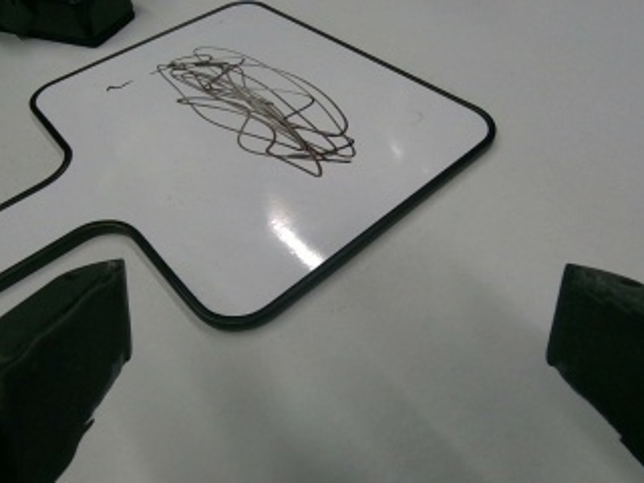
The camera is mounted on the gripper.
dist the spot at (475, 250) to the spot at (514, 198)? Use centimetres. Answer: 3.3 centimetres
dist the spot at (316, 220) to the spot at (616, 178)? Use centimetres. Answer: 12.3 centimetres
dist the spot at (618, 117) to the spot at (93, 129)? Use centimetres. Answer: 25.1 centimetres
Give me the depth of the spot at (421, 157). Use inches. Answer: 7.6 inches
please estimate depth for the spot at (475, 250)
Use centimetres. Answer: 16.5 centimetres
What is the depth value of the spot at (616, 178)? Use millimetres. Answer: 185 millimetres
